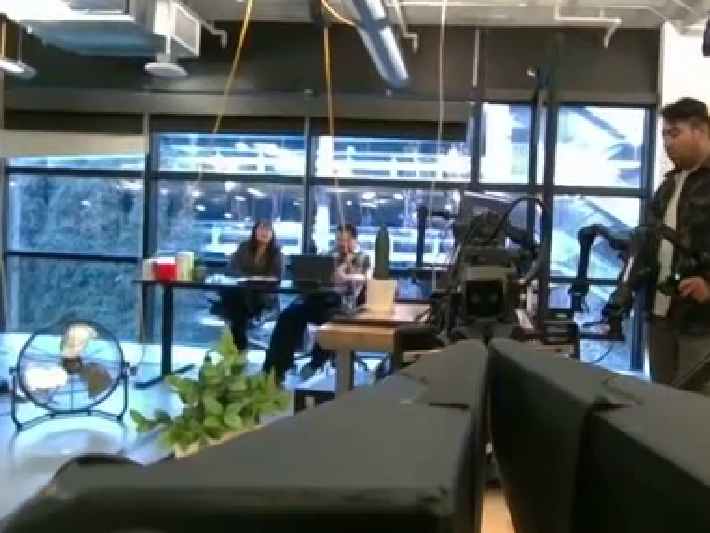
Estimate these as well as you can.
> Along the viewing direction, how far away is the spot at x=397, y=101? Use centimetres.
about 472.9 centimetres
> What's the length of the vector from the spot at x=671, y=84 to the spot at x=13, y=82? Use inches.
about 207.9 inches
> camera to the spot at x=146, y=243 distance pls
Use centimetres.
about 511.8 centimetres
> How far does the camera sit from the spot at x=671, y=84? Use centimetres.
about 404.7 centimetres
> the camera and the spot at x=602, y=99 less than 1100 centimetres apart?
yes
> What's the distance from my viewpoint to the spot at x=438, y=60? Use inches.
about 183.9 inches
